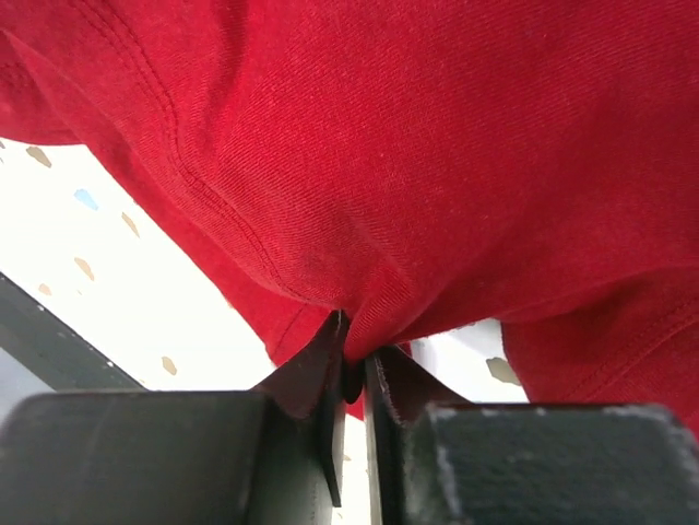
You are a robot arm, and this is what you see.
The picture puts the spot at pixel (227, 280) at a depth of 19.1 cm.
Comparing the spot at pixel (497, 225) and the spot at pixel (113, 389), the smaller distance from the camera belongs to the spot at pixel (497, 225).
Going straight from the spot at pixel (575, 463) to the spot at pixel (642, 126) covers 8.3 cm.
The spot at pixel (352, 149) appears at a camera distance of 9.1 cm.
